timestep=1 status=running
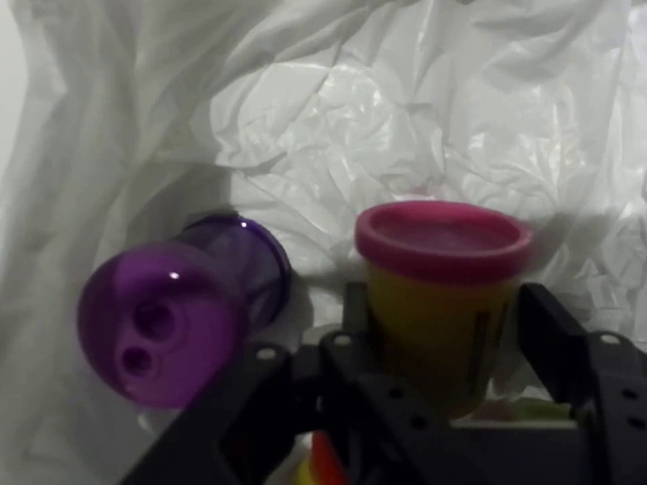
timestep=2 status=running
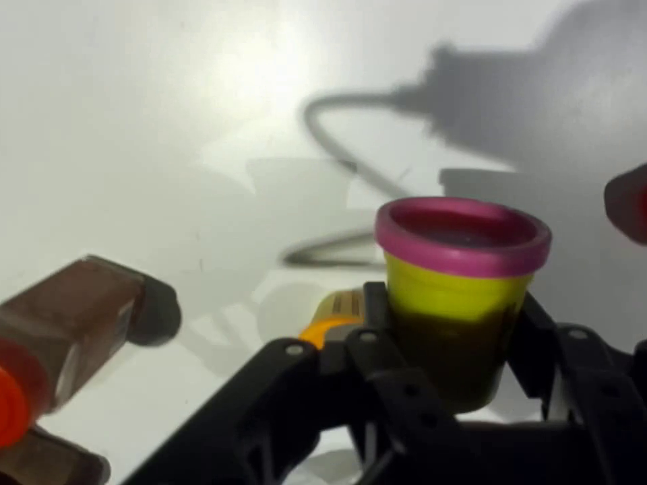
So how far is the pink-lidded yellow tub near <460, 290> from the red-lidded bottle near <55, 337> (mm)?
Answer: In the real scene, the pink-lidded yellow tub near <460, 290> and the red-lidded bottle near <55, 337> are separated by 185 millimetres, point to point.
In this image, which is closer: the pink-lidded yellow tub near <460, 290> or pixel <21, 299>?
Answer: Checking the pink-lidded yellow tub near <460, 290> against pixel <21, 299>, the one with less depth is the pink-lidded yellow tub near <460, 290>.
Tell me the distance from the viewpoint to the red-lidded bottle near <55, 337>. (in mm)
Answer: Looking through the camera, the red-lidded bottle near <55, 337> is about 226 millimetres away.
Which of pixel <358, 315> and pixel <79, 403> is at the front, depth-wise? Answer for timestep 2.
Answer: Looking at pixel <358, 315> and pixel <79, 403>, the camera sits closer to pixel <358, 315>.
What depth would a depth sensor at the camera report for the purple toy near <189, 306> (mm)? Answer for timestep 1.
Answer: From the lens, the purple toy near <189, 306> is about 127 millimetres away.
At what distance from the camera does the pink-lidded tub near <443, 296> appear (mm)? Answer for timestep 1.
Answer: Relative to the camera, the pink-lidded tub near <443, 296> sits at a depth of 132 millimetres.
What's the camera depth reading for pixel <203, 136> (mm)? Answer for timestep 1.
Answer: Relative to the camera, pixel <203, 136> sits at a depth of 169 millimetres.
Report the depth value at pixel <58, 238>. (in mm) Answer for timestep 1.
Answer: The camera sees pixel <58, 238> at a depth of 120 millimetres.
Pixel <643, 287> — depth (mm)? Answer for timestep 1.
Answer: The camera sees pixel <643, 287> at a depth of 155 millimetres.
